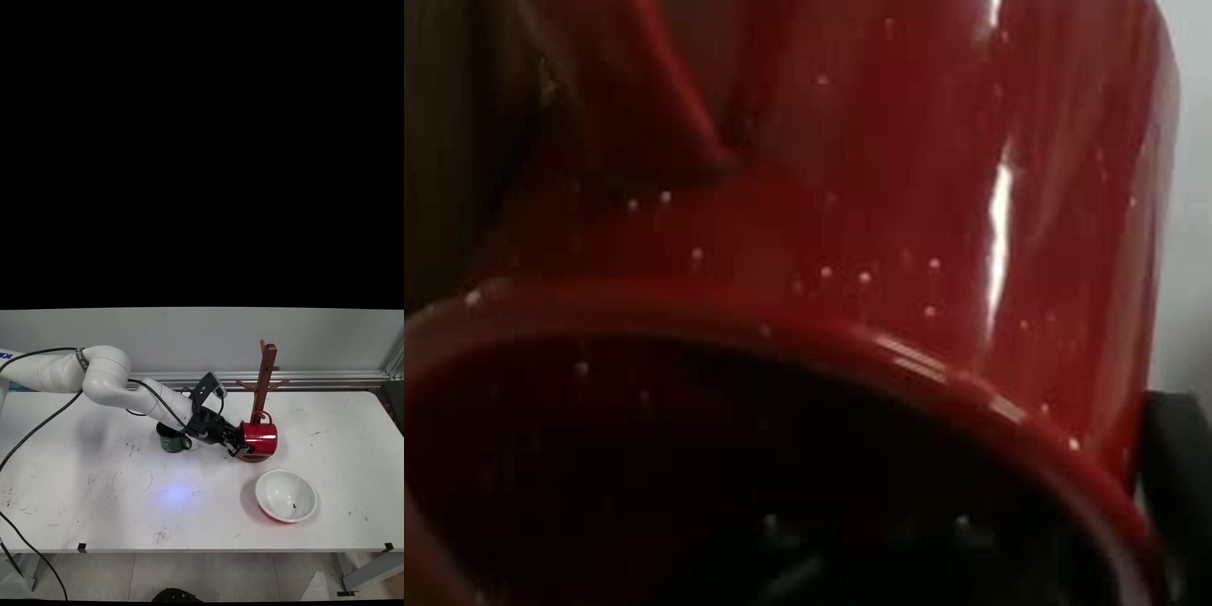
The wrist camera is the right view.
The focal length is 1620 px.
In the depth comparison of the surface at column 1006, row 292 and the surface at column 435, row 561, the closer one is the surface at column 1006, row 292.
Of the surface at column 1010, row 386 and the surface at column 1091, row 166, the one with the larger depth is the surface at column 1091, row 166.
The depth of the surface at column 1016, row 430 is 138 mm.
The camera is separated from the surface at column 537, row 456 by 194 mm.
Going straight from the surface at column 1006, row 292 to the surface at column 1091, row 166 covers 25 mm.
